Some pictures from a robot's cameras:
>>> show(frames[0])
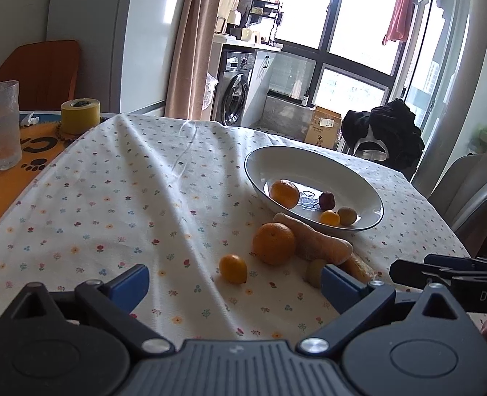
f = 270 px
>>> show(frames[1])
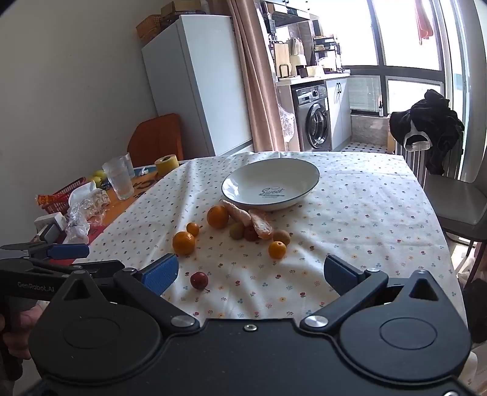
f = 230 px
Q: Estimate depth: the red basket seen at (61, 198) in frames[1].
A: Approximately 631 mm.
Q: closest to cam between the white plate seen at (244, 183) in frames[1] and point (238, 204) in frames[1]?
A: Point (238, 204) in frames[1].
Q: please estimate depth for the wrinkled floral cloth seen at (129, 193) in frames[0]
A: Approximately 315 mm.
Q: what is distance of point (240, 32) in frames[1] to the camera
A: Approximately 1134 mm.
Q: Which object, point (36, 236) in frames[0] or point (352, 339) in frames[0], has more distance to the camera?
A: Point (36, 236) in frames[0].
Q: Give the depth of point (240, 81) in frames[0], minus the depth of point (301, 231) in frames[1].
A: 1563 mm.
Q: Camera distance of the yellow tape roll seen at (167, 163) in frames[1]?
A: Approximately 730 mm.
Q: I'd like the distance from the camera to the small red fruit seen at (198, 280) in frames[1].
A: Approximately 295 mm.
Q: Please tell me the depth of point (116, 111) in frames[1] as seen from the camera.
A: Approximately 1239 mm.
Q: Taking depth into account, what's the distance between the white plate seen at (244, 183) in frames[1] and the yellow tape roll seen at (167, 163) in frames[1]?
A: Approximately 346 mm.
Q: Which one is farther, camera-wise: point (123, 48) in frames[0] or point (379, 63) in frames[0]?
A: Point (379, 63) in frames[0].
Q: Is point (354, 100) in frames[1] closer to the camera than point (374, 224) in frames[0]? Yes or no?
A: No.
